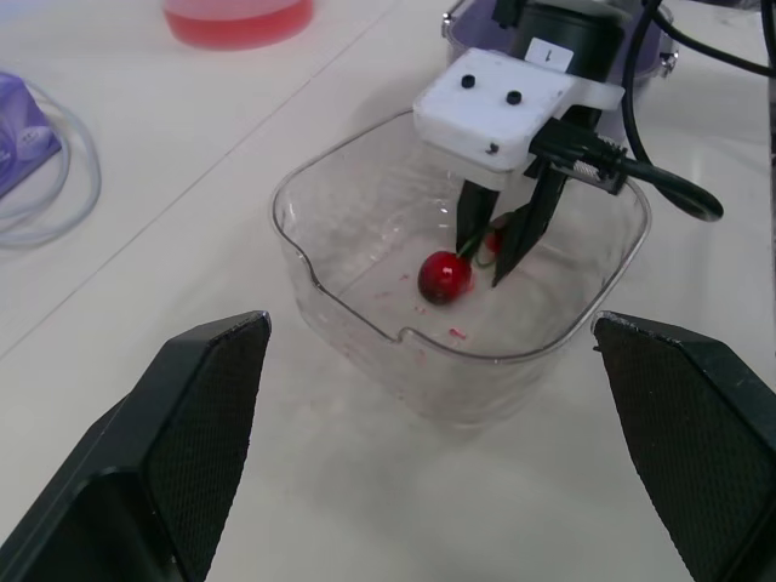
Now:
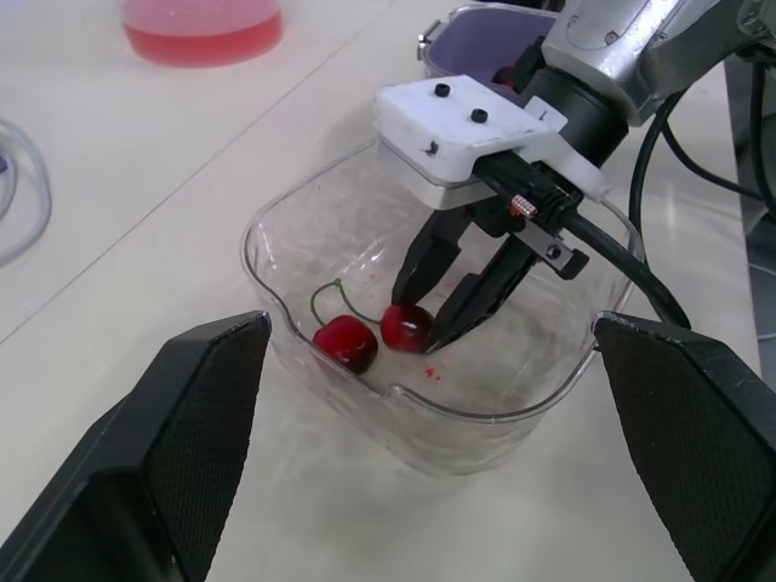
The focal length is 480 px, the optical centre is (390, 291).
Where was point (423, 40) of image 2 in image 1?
[448, 17]
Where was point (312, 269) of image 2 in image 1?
[336, 235]
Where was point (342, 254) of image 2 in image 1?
[364, 223]
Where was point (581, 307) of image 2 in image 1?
[595, 273]
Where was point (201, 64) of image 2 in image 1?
[236, 47]
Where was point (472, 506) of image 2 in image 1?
[478, 453]
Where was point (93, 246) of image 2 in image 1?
[137, 217]
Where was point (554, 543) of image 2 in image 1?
[555, 489]
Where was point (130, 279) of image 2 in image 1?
[170, 246]
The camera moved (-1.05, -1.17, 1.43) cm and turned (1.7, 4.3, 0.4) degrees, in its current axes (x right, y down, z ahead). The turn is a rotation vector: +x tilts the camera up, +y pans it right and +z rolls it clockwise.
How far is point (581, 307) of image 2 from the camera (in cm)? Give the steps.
Match in image 1: (595, 273)
Lens distortion: small
Corrected for the turn = (595, 273) rotated by (-1.7, -4.3, -0.4) degrees = (553, 286)
Parallax in x = 553 - 581 = -28 px
Pixels from centre = 553 - 390 = 163 px
Depth = (focal length * move right - pixels from centre * move ahead) / parallax = (480 * (-1.05) - 163 * 1.43) / (-28) = (-504 - 233.09) / (-28) = -737.09 / (-28) = 26.3 cm
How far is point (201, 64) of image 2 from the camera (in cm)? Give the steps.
Match in image 1: (236, 47)
Lens distortion: small
Corrected for the turn = (236, 47) rotated by (-1.7, -4.3, -0.4) degrees = (196, 59)
Parallax in x = 196 - 201 = -5 px, too small to triangulate
Estimated depth ~ 46.0 cm
